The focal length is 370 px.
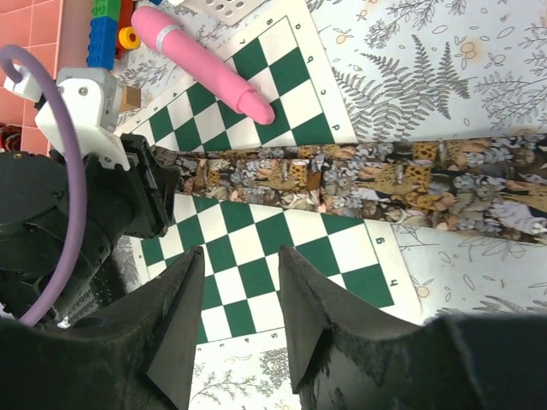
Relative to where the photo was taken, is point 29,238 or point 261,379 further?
point 261,379

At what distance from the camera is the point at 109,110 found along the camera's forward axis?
24.8cm

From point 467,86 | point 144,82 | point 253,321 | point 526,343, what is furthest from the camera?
point 144,82

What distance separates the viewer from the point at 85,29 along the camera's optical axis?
47.3cm

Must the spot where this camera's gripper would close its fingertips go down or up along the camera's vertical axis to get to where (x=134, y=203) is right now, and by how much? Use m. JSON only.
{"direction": "up", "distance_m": 0.021}

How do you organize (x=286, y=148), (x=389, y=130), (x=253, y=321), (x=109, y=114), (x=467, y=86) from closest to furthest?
(x=109, y=114), (x=467, y=86), (x=389, y=130), (x=286, y=148), (x=253, y=321)

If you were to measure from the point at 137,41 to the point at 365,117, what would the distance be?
337mm

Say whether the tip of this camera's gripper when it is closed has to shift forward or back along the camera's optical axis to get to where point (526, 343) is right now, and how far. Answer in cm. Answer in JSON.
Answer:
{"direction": "back", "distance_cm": 11.5}

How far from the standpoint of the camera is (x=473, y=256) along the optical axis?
295 millimetres

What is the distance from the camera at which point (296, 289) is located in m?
0.105

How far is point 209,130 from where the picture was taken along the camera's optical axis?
1.401 feet

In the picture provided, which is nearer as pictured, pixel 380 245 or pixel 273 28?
pixel 380 245

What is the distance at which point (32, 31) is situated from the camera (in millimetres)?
519

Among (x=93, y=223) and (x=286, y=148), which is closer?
(x=93, y=223)

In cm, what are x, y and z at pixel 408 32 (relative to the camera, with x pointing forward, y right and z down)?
(31.9, 11.2, -14.4)

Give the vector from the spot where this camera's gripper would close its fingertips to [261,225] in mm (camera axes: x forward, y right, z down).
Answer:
(243, 0, 1)

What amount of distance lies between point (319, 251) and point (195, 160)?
0.179 meters

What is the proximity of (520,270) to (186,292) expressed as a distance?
0.886ft

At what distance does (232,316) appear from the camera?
40.9cm

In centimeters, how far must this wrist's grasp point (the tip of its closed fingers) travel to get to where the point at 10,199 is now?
13.0

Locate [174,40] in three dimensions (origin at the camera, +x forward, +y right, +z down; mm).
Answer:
(408, -111, -185)

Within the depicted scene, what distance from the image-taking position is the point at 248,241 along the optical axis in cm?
39.9

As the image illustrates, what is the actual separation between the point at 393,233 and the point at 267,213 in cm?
12.7

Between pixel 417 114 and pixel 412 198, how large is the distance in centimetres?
7.0

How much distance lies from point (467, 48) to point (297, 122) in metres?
0.150

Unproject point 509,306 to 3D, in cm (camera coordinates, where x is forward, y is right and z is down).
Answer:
(28.3, 17.3, 7.4)

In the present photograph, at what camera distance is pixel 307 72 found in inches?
14.37
